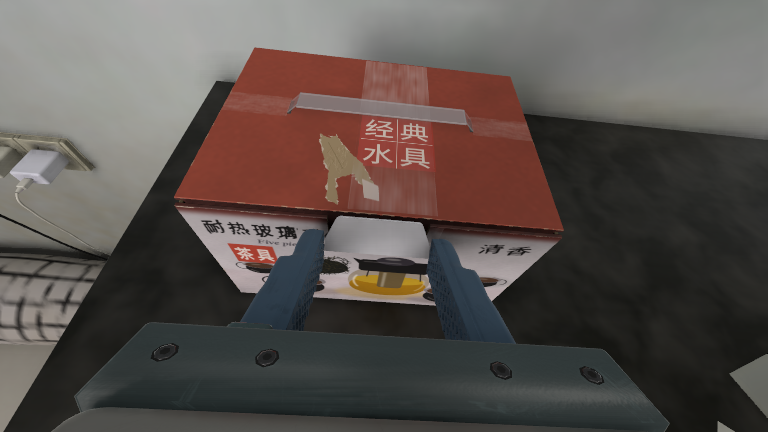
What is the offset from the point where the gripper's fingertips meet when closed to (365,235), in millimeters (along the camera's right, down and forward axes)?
(-5, -9, -8)

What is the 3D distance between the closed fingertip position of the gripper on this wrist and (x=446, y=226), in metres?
0.04

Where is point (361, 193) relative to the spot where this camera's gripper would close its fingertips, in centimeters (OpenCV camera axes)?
(-0.9, -3.1, 0.7)

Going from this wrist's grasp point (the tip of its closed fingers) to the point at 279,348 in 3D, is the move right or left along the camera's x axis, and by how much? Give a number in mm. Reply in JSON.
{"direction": "left", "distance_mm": 19}

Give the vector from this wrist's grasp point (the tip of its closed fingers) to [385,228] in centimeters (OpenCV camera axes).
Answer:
(0.4, -1.2, -0.9)

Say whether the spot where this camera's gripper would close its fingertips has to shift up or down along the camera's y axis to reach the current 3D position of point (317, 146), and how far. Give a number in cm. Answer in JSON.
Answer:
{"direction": "up", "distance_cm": 6.0}

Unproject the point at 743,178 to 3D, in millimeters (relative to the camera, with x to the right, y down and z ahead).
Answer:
(467, -49, 403)

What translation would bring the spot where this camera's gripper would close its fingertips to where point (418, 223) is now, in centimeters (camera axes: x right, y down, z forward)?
(2.1, -1.5, -1.0)

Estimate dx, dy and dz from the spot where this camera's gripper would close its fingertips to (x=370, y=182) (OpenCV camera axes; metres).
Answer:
(-0.004, -0.037, 0.012)

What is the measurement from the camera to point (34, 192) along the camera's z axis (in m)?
0.65

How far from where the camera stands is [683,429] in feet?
0.76

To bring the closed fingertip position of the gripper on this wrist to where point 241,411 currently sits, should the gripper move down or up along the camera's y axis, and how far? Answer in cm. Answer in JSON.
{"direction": "down", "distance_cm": 1.7}

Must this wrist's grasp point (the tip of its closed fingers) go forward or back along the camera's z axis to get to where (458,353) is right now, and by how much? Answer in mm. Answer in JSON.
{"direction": "back", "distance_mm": 91}

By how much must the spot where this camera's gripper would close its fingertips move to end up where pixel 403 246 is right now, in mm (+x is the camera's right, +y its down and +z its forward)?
(14, -3, -6)

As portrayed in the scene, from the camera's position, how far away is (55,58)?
40.6 cm

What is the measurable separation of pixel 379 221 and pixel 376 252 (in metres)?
0.02

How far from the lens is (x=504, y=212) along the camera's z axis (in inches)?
6.76

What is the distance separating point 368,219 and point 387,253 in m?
0.02

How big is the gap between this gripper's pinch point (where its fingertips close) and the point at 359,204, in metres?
0.03

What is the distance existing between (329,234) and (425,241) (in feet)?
0.16
